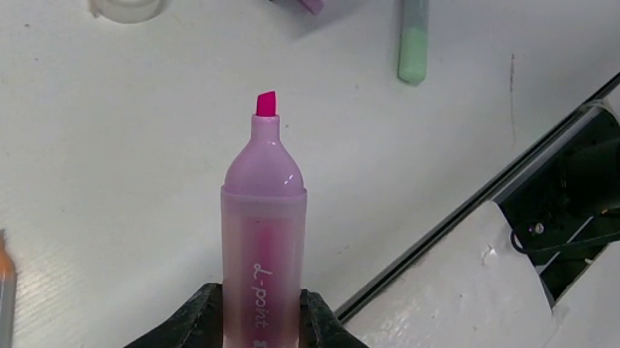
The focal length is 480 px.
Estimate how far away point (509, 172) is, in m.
0.45
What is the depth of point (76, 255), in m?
0.30
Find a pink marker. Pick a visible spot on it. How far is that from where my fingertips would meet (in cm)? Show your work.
Where the fingertips would meet: at (260, 298), depth ≈ 14.9 cm
Pink marker: at (262, 192), depth ≈ 12.3 cm
Forward = object depth - fingertip depth = 12.3 - 14.9 = -2.6 cm
Right of the fingertips ≈ 0.2 cm
Down from the fingertips ≈ -3.0 cm
Distance = √(forward² + right² + down²) = √((-2.6)² + 0.2² + (-3.0)²) = 4.0 cm
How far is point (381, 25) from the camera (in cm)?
41.1
